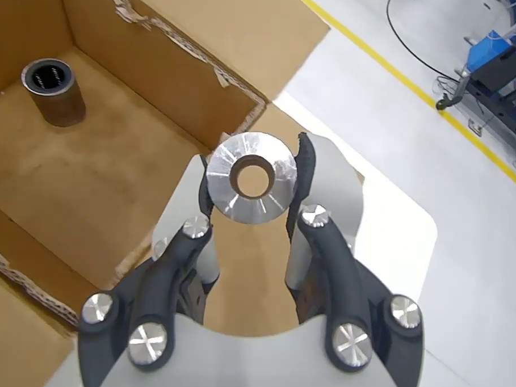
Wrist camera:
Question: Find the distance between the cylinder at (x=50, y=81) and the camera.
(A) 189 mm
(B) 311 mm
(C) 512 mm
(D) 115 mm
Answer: (B) 311 mm

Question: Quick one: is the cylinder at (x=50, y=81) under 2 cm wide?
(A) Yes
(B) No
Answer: (B) No

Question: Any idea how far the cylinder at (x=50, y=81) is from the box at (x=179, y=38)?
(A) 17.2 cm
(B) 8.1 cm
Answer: (A) 17.2 cm

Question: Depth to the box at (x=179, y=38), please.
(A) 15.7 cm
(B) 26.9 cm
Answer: (B) 26.9 cm

